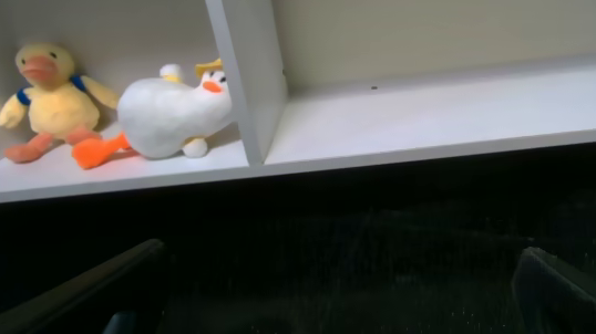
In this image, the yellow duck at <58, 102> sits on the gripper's left.
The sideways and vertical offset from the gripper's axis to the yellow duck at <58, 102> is 31.6 cm left and 7.8 cm down.
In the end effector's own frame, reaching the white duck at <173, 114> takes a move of 15.9 cm left, 6.4 cm down and 22.5 cm forward.
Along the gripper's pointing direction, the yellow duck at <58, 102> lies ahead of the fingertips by 28.6 cm.
